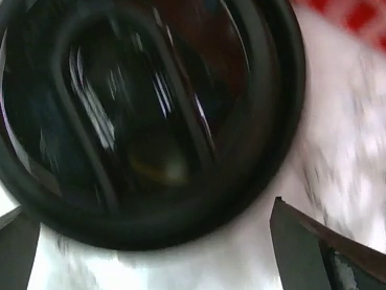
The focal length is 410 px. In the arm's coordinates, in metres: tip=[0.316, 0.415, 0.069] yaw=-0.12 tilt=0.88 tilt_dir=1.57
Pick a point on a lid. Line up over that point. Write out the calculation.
Lid: at (141, 80)
Spot straight below the gripper: (153, 215)
Offset right in the picture: about 0.006 m (as if seen from straight overhead; perspective puts the point's pixel left of the landing spot)
Offset up in the picture: about 0.038 m
Picture right, in the arm's axes = (cos(yaw), sin(yaw)) = (cos(-0.12), sin(-0.12)) = (0.993, -0.120)
Picture up, in the arm's axes = (-sin(yaw), cos(yaw)) = (0.120, 0.993)
Move = offset right * picture right + offset up * picture up = 0.006 * (0.993, -0.120) + 0.038 * (0.120, 0.993) = (0.011, 0.037) m
Target = tip + move = (0.316, 0.415) + (0.011, 0.037) = (0.327, 0.452) m
Length of the move = sqrt(0.011^2 + 0.037^2) = 0.039 m
Lined up before moving (within 0.02 m)? 0.039 >= 0.02, so no
